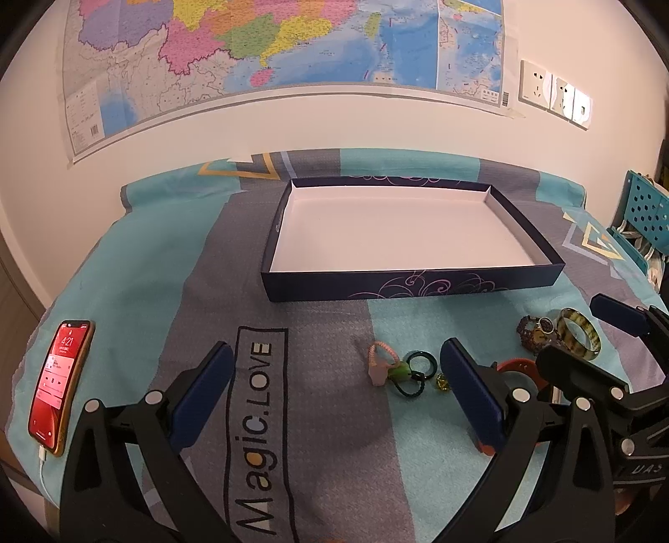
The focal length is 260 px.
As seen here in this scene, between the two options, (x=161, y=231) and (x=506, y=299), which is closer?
(x=506, y=299)

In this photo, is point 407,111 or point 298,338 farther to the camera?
point 407,111

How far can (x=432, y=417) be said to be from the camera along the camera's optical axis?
13.1 cm

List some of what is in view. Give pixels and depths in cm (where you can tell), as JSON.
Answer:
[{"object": "phone", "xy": [60, 384]}, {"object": "paper wall map", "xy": [272, 45]}, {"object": "patterned teal-and-grey sheet", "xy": [138, 301], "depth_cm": 19.9}]

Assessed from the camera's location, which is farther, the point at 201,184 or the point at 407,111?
the point at 201,184

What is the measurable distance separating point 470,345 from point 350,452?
11.5cm

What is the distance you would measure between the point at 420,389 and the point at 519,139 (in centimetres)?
49.7

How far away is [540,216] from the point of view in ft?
1.027

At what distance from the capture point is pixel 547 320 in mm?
173

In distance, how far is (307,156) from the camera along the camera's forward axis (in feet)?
1.236

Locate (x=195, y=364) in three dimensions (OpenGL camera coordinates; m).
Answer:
(-0.102, -0.069, -0.157)

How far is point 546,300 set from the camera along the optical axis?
193mm

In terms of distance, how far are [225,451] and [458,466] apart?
0.137 meters

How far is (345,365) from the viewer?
16.3 cm

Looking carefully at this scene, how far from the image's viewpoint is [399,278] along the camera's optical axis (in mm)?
190

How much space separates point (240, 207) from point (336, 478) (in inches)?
12.71

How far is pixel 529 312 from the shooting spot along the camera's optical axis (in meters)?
0.184

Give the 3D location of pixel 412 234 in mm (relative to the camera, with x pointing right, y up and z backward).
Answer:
(83, 39, -270)
